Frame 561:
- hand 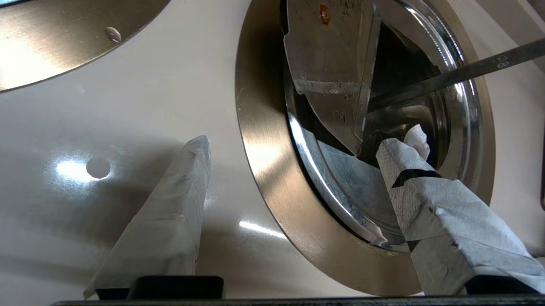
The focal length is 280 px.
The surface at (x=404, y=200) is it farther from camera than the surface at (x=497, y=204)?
No
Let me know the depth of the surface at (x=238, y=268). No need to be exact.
Approximately 0.16 meters
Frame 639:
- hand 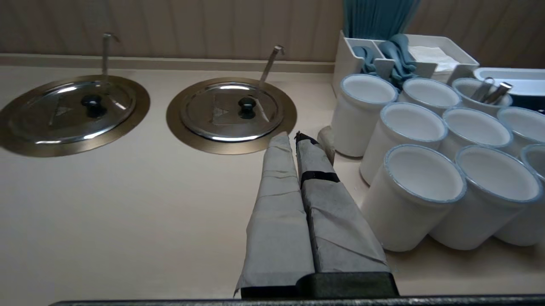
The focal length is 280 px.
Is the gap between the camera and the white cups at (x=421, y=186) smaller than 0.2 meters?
No
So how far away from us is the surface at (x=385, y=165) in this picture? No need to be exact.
Approximately 0.38 meters
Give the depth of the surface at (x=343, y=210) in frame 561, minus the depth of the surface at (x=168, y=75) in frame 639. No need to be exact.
-0.59 meters
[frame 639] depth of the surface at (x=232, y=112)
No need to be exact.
Approximately 0.67 meters
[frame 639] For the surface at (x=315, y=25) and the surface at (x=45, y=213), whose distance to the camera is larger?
The surface at (x=315, y=25)
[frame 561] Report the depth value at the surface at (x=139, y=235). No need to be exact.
Approximately 0.07 meters
